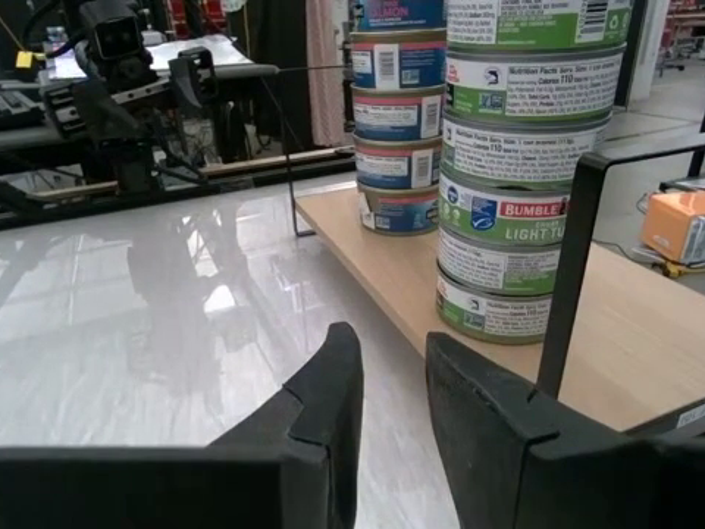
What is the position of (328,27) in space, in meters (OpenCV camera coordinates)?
(-0.174, -1.700, 3.423)

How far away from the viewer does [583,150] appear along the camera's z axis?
0.237 meters

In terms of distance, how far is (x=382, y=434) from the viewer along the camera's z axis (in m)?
0.289

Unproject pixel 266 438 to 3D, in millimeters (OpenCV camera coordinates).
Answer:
(-11, 22, 60)

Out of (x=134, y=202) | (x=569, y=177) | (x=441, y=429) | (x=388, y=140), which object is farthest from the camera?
(x=134, y=202)

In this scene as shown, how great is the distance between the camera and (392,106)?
0.384 meters

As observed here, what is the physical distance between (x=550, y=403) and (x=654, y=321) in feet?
0.929

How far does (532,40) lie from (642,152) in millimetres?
89

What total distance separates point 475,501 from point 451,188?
20.6 cm

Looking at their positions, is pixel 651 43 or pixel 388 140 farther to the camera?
pixel 651 43

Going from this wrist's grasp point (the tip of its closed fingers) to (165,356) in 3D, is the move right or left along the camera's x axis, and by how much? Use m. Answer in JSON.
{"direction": "left", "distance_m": 0.155}

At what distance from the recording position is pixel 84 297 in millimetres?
449

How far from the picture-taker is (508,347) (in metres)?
0.280

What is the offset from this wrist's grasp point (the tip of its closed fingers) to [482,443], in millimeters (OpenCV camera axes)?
(9, 8, -37)

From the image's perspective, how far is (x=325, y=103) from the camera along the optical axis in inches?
148.49

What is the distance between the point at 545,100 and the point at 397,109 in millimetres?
178

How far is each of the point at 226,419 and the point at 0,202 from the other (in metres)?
0.546

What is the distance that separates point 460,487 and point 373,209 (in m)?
0.361

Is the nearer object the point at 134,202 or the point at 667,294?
the point at 667,294

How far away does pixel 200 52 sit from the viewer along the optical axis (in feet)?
1.793

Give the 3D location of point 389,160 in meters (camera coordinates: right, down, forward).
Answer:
(0.032, -0.087, 0.404)

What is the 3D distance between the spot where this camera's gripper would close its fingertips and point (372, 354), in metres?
0.255

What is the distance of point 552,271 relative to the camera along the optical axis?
0.867 ft

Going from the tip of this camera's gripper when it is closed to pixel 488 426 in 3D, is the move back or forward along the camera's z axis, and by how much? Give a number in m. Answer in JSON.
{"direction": "back", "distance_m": 0.040}

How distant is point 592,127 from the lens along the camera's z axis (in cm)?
23.3

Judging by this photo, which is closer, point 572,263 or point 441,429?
point 441,429

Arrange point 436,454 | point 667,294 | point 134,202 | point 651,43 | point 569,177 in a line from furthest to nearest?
point 651,43 > point 134,202 > point 667,294 > point 436,454 > point 569,177
